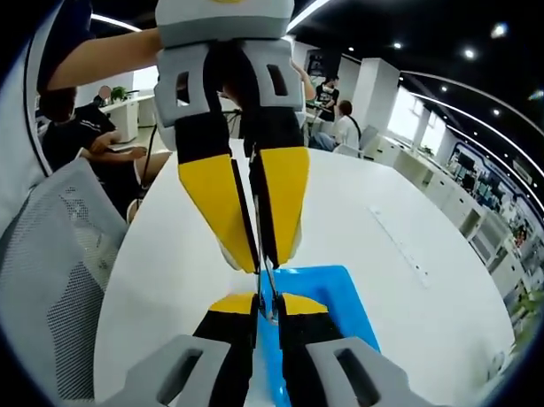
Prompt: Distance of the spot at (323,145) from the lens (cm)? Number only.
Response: 208.7

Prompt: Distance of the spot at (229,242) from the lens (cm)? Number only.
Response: 6.8

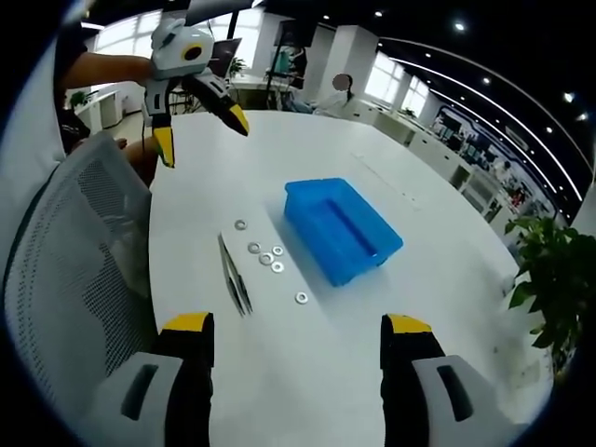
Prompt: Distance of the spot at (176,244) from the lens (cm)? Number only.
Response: 23.1

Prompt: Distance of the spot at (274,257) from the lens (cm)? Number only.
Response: 26.2

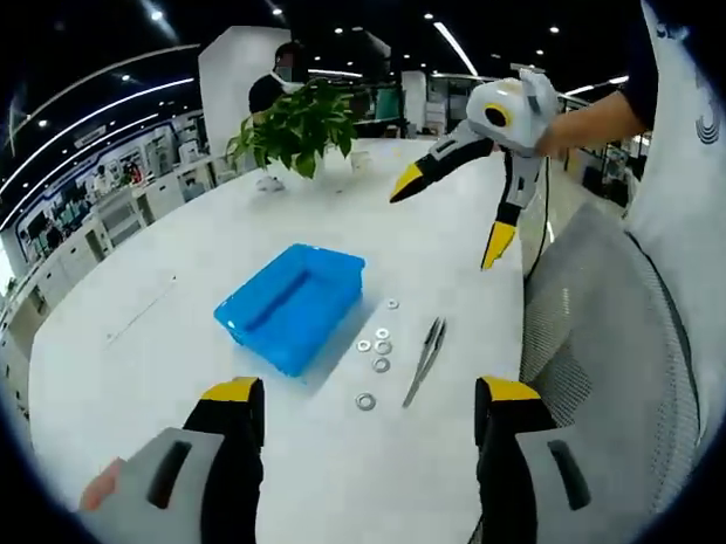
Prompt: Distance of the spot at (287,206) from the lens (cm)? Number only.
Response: 63.8

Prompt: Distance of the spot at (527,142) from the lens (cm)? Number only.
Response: 16.3

